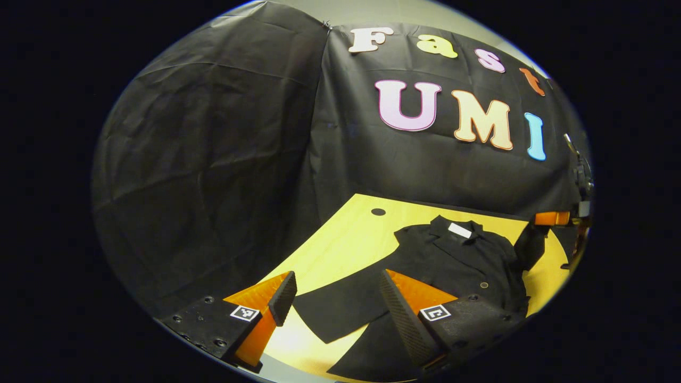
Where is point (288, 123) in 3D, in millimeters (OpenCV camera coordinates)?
(-220, -332, 629)

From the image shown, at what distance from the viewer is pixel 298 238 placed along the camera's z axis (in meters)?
0.855

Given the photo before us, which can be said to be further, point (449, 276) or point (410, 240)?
point (410, 240)

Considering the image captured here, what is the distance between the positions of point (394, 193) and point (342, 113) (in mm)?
526

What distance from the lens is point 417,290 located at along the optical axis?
9.0cm

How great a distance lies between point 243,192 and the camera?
0.506m

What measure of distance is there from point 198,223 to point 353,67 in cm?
102.2

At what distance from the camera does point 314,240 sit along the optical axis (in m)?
0.403

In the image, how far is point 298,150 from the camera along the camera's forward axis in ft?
2.436

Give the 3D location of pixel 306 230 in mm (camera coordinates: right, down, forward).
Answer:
(-192, 237, 910)

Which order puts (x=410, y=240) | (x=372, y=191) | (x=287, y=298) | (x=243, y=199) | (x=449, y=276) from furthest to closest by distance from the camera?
(x=372, y=191) → (x=243, y=199) → (x=410, y=240) → (x=449, y=276) → (x=287, y=298)

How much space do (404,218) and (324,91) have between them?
0.802 m

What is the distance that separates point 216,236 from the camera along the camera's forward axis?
0.415 meters

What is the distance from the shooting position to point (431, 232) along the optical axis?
0.407 meters

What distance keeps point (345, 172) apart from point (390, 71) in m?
0.659

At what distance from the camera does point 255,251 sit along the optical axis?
58.3cm

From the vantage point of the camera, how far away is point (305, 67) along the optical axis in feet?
1.931

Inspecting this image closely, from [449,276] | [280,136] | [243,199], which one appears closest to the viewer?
[449,276]

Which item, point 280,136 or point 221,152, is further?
point 280,136

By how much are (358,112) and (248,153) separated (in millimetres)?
544

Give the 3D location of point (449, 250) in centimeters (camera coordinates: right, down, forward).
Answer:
(27.5, 16.3, 33.6)

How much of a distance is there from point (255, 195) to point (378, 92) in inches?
29.36

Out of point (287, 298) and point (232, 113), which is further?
point (232, 113)
